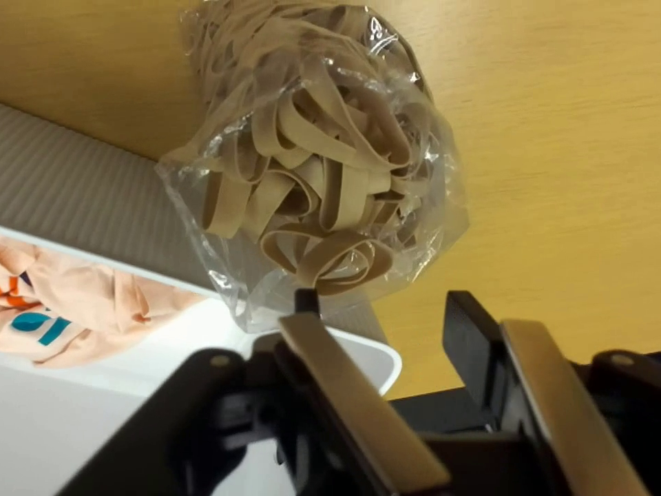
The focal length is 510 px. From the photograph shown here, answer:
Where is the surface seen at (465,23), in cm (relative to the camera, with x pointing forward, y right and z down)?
(38.9, 10.0, -16.9)

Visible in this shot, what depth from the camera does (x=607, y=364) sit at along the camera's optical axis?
12.5cm

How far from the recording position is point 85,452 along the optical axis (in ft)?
1.539

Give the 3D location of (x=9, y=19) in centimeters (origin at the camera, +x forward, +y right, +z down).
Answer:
(32.8, -21.7, -15.5)

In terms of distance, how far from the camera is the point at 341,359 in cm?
11.1

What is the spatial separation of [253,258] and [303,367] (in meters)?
0.133

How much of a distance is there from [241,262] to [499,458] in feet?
0.539

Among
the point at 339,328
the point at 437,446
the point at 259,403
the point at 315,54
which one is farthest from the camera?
the point at 339,328

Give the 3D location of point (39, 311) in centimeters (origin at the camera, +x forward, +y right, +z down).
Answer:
(40.5, -24.3, 5.3)

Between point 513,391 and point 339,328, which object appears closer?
point 513,391

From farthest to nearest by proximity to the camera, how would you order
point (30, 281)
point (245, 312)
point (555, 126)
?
point (555, 126), point (30, 281), point (245, 312)

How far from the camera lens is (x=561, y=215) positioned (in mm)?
512

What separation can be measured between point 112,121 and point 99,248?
0.507ft

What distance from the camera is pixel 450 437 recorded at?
0.316 ft

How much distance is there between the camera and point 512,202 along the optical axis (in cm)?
49.3

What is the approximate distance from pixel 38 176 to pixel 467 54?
32.1 cm

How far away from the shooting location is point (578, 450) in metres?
0.084

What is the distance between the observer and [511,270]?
54.2cm

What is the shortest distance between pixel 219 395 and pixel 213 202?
0.131 meters

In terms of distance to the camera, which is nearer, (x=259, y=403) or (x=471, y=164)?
(x=259, y=403)

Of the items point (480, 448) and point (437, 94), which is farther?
point (437, 94)

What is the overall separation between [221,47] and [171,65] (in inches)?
3.79

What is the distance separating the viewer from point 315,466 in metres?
0.101
